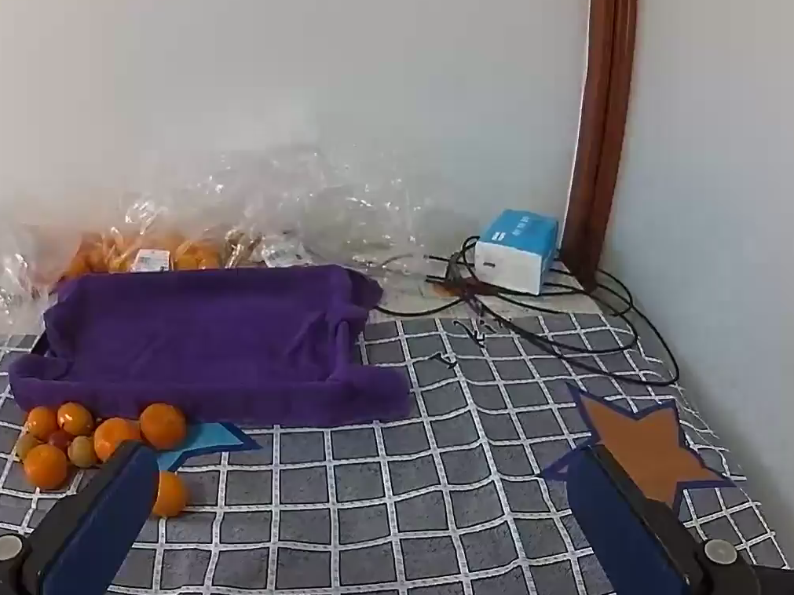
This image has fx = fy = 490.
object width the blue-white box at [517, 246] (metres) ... 0.099
